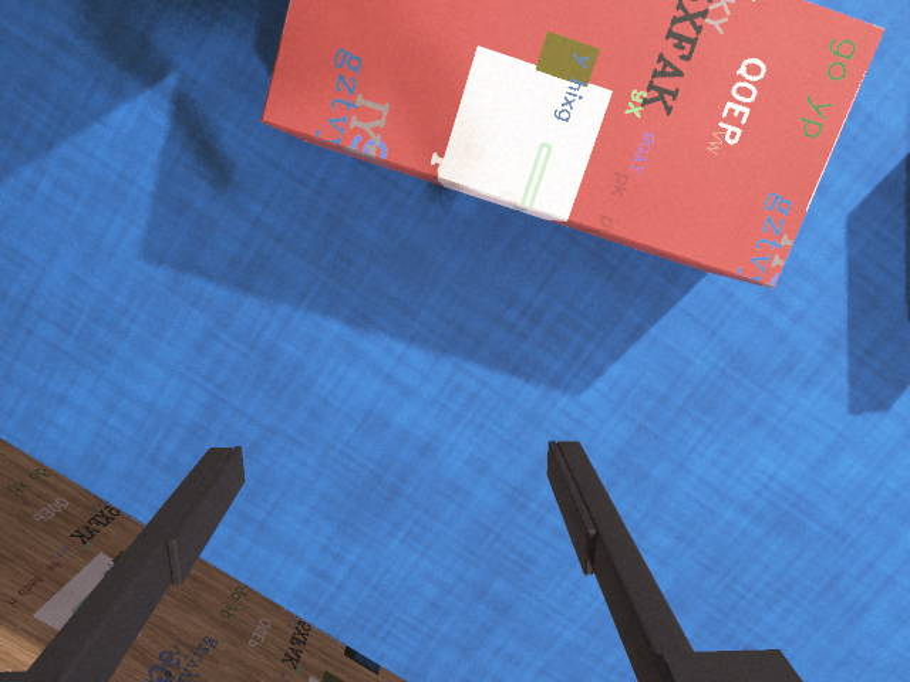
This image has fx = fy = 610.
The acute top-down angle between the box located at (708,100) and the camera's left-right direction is 18°.
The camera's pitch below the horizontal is 78°.
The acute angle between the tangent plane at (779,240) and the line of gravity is 90°.
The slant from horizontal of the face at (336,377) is 0°.
